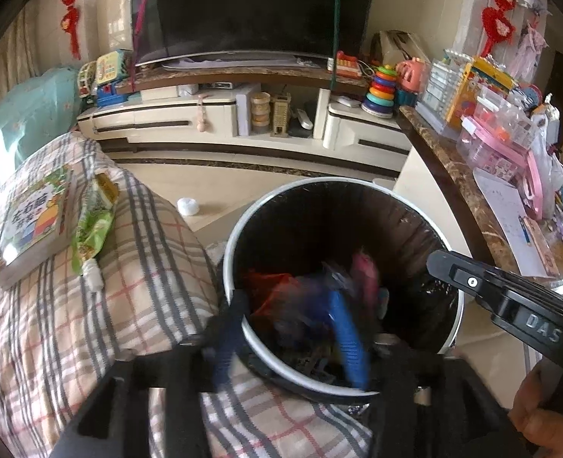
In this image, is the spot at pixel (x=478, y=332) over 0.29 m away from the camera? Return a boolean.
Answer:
True
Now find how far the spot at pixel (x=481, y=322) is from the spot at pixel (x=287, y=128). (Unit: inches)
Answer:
About 44.9 in.
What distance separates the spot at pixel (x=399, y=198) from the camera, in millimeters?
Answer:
About 214 mm.
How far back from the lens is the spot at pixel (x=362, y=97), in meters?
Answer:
About 0.878 m.
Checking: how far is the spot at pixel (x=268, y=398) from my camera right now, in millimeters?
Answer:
About 122 mm.
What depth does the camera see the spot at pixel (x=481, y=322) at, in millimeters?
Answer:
About 496 mm.
